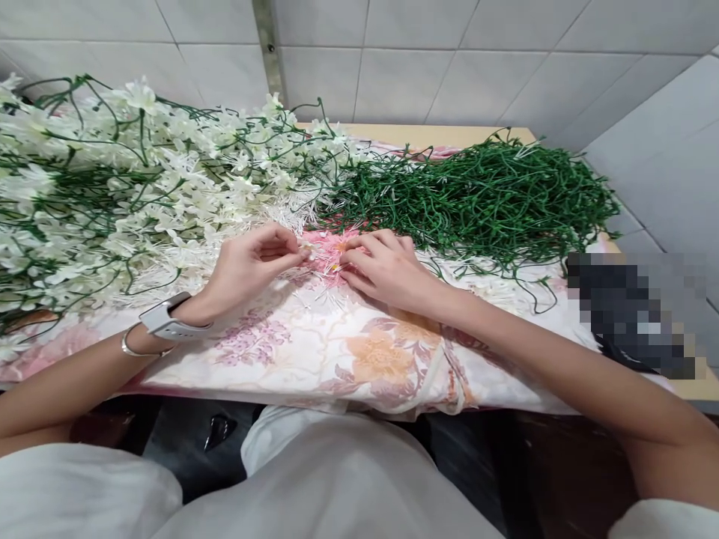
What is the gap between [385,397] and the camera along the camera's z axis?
0.766ft

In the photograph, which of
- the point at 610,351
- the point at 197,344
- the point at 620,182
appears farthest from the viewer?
the point at 620,182

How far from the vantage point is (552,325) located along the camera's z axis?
0.30 metres

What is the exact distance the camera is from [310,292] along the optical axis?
0.889 ft

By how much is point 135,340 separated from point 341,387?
0.19 meters

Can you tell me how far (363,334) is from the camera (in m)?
0.25

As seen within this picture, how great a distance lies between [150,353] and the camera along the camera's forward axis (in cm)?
18.1

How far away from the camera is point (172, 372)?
210 mm

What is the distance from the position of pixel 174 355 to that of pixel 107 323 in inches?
3.74

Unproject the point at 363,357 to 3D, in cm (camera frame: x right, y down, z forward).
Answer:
(0.3, 11.8, 24.3)

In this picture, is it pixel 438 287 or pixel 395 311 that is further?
pixel 395 311

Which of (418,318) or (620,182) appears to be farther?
(620,182)

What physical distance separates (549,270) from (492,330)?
6.90 inches

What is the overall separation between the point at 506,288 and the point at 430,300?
12.0 centimetres

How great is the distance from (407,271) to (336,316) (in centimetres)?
10.2

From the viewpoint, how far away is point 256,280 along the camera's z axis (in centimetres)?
19.4

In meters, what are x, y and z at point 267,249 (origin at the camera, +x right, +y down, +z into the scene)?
(-0.094, -0.027, 0.227)

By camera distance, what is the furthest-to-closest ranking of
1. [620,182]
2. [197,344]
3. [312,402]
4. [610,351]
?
1. [620,182]
2. [312,402]
3. [610,351]
4. [197,344]

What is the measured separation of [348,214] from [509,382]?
302 millimetres

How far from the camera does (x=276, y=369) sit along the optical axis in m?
0.23

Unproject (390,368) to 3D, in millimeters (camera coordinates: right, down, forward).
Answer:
(30, 129, 240)

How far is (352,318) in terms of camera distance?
10.31 inches
